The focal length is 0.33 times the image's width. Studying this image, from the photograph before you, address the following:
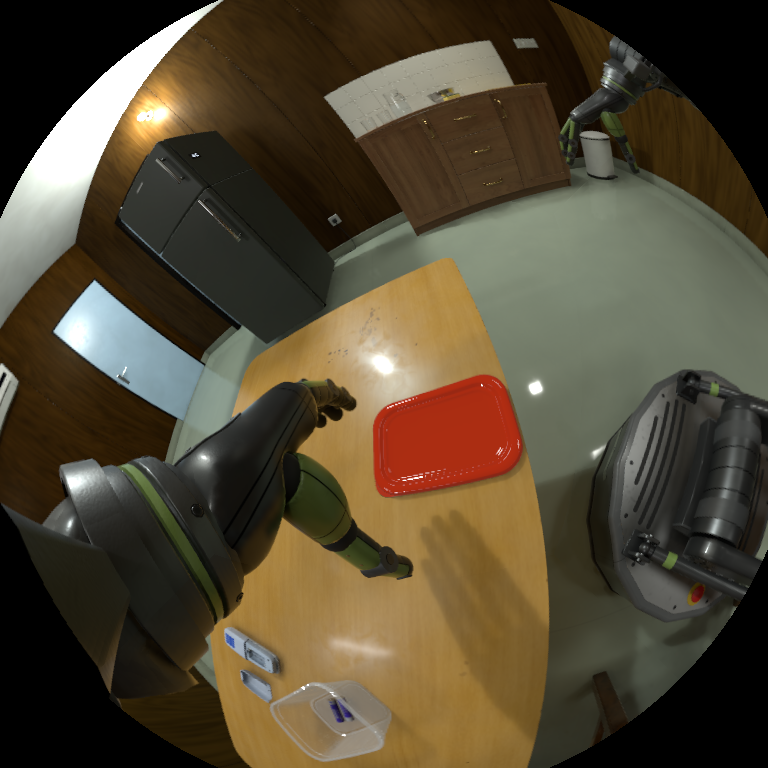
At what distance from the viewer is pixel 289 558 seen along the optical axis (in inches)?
11.01

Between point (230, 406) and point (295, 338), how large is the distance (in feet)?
5.001

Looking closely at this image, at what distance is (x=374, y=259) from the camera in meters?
1.646

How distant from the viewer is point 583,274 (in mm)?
748

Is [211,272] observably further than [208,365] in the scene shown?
No

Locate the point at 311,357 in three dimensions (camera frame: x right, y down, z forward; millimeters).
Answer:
(-145, -53, 487)

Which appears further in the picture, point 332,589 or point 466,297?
point 466,297

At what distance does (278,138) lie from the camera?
108.5 centimetres

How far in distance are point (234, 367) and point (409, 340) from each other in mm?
2206

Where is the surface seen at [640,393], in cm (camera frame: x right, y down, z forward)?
(76.4, 2.8, 47.1)

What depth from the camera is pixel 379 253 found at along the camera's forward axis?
1.662m

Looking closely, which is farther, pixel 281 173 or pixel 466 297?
pixel 281 173

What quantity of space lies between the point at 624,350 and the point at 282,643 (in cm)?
110.5

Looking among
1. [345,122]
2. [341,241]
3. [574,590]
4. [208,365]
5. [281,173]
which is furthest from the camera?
[208,365]

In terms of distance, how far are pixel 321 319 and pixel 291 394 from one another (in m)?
0.465

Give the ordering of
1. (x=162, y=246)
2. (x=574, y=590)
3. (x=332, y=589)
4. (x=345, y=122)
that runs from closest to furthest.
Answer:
(x=332, y=589)
(x=574, y=590)
(x=162, y=246)
(x=345, y=122)

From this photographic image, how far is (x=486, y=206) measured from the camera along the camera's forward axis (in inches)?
51.93

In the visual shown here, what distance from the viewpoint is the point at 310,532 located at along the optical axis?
93mm

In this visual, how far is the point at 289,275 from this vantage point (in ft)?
4.269

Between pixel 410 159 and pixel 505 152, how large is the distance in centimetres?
61.2

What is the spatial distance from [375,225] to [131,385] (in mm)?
3033

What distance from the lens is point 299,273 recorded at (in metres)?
1.387

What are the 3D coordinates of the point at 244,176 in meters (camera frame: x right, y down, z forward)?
(-0.901, -1.340, 1.055)
